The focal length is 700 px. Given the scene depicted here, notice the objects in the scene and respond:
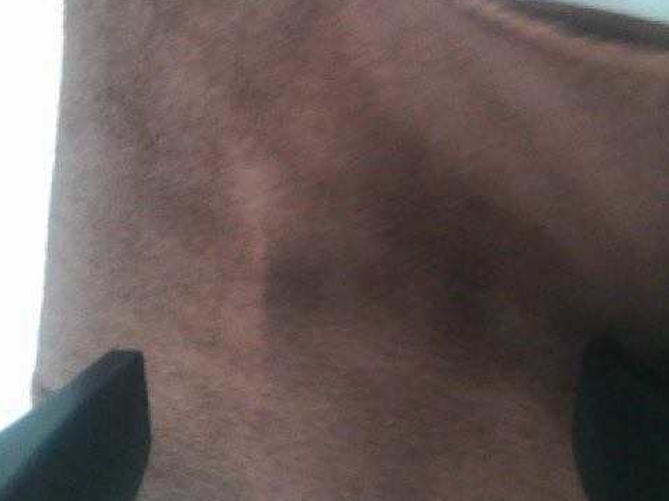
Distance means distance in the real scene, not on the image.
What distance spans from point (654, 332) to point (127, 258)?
0.350ft

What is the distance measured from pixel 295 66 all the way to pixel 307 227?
3.1 cm

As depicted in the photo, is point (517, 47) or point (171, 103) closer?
point (517, 47)

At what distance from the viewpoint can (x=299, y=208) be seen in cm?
13.8

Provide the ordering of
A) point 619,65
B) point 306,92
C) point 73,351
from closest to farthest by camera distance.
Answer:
point 619,65, point 306,92, point 73,351

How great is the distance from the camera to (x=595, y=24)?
0.369ft

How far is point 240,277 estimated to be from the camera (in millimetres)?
148

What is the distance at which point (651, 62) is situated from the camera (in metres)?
0.11

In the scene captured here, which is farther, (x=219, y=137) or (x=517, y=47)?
(x=219, y=137)

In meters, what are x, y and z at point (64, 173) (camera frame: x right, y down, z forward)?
(-0.062, -0.018, 0.163)

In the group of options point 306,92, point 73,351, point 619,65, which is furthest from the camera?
point 73,351

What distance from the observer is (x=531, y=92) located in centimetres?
11.5

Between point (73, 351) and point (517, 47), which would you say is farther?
point (73, 351)

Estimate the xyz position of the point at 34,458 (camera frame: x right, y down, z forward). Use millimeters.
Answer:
(-35, 24, 86)

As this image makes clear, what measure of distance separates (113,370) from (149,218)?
5.3 cm

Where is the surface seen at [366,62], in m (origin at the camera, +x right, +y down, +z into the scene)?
(0.006, -0.035, 0.128)

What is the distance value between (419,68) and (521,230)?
0.111ft

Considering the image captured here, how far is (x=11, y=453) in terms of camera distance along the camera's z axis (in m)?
0.09

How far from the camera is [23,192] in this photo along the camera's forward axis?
18.0cm

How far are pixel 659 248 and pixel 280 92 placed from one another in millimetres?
73

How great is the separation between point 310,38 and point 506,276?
57mm

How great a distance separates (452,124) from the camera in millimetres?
122

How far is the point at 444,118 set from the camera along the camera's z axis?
123 mm
